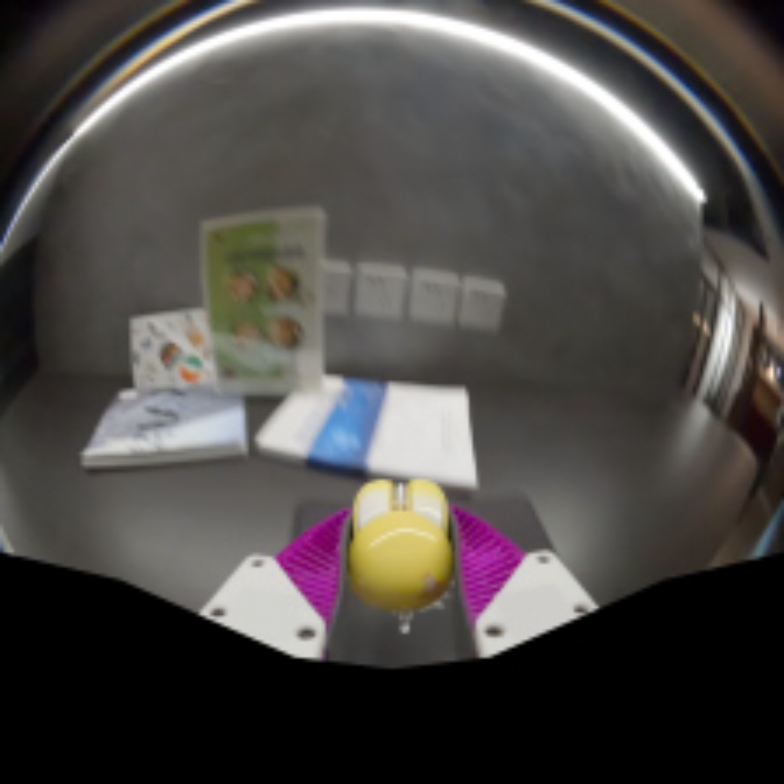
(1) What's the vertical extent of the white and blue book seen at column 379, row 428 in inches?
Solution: 1.3 inches.
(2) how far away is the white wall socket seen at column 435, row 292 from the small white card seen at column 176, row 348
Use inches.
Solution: 20.6 inches.
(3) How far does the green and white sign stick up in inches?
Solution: 12.1 inches.
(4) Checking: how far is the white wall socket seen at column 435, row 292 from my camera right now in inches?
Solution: 21.8 inches.
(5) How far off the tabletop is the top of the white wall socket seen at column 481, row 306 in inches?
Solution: 9.3 inches.
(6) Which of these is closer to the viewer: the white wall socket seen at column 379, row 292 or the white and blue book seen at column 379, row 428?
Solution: The white and blue book.
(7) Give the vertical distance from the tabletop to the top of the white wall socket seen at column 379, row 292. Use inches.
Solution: 9.3 inches.
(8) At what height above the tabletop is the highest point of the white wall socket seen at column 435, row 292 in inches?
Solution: 9.3 inches.
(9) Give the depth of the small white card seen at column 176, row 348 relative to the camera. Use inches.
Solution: 19.4 inches.
